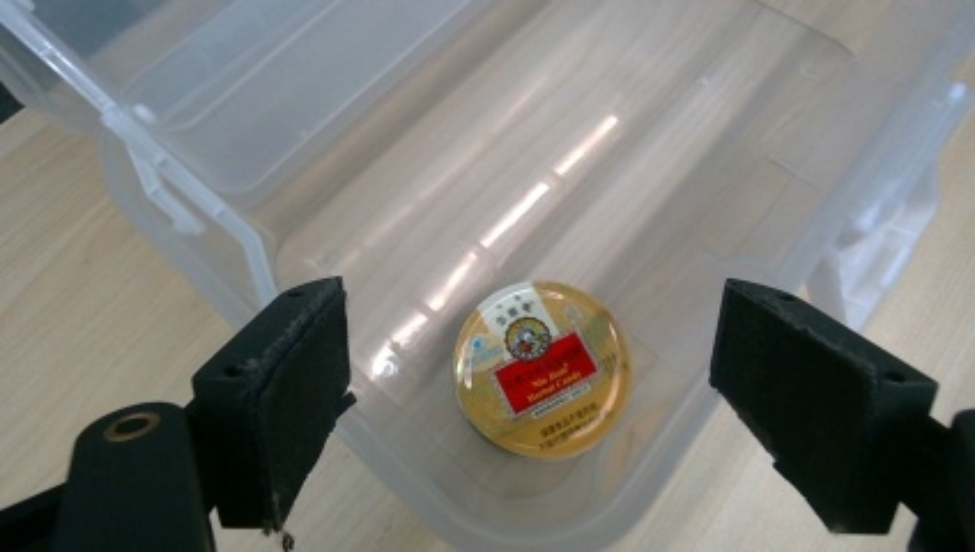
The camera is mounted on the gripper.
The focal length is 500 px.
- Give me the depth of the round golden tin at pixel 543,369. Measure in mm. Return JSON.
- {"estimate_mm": 195}
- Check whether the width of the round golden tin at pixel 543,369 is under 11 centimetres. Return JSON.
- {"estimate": true}
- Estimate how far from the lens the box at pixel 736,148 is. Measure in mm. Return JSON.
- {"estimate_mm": 259}
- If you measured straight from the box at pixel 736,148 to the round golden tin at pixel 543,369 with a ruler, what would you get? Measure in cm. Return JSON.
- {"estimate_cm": 16.2}
